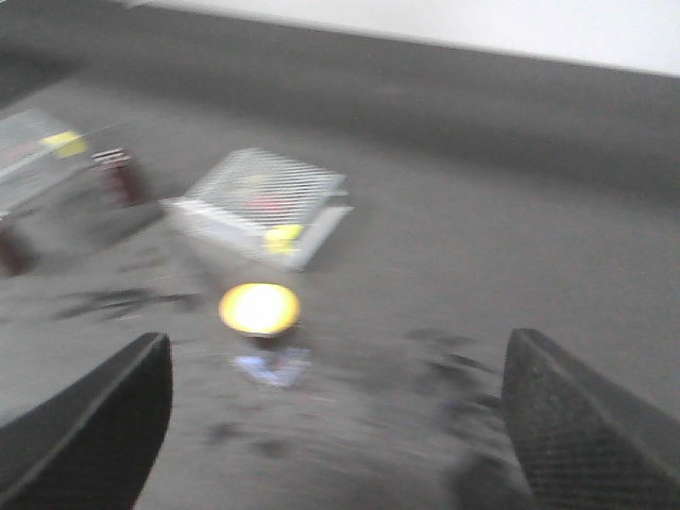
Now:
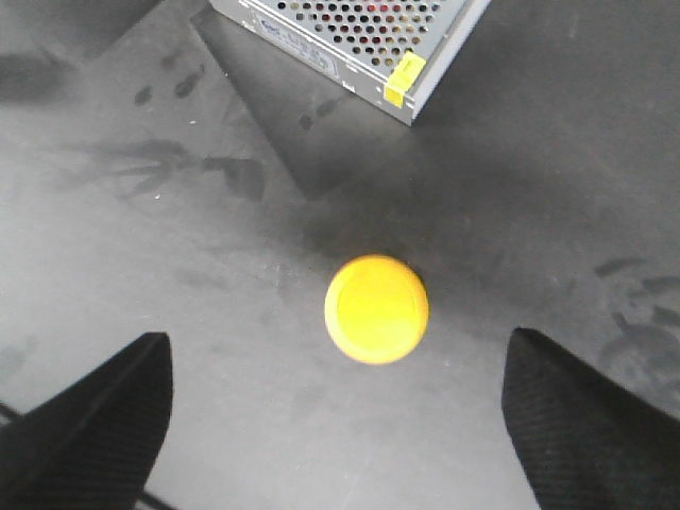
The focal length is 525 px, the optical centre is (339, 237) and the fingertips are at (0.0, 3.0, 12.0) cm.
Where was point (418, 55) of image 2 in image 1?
[295, 224]
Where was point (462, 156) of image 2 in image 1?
[331, 285]
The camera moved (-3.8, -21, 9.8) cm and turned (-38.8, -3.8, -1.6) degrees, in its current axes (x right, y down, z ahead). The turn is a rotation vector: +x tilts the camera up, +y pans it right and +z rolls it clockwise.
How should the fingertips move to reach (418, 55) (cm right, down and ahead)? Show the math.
Same point in image 1: (295, 224)
Lens distortion: small
With the camera's turn undone = (295, 224) rotated by (38.8, 3.8, 1.6) degrees = (330, -207)
Shift in y = -207 − 55 = -262 px
Pixels from centre = -207 − 237 = -444 px
Depth = (focal length × move down − pixels from centre × move ahead) ÷ shift = (525 × (-21) − (-444) × 9.8) ÷ (-262) = (-11025 − (-4351.2)) ÷ (-262) = -6673.8 ÷ (-262) = 25.5 cm
Right of the camera ≈ 3.7 cm
Down from the camera ≈ -8.7 cm
From the fingertips = (right, down, depth) − fingertips = (3.7, -8.7, 25.5) − (0.0, 3.0, 12.0) = (3.7, -11.7, 13.5) cm
Between the fingers? no
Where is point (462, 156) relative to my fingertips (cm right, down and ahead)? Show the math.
Same point in image 1: (331, 285)
Lens distortion: small
With the camera's turn undone = (331, 285) rotated by (38.8, 3.8, 1.6) degrees = (373, -112)
Shift in y = -112 − 156 = -268 px
Pixels from centre = -112 − 237 = -349 px
Depth = (focal length × move down − pixels from centre × move ahead) ÷ shift = (525 × (-21) − (-349) × 9.8) ÷ (-268) = (-11025 − (-3420.2)) ÷ (-268) = -7604.8 ÷ (-268) = 28.4 cm
Right of the camera = (x − centre x) × depth ÷ focal length = (462 − 339) × 28.4 ÷ 525 = 6.7 cm
Down from the camera = (y − centre y) × depth ÷ focal length = (156 − 237) × 28.4 ÷ 525 = -4.4 cm
From the fingertips = (right, down, depth) − fingertips = (6.7, -4.4, 28.4) − (0.0, 3.0, 12.0) = (6.7, -7.4, 16.4) cm
Between the fingers? no
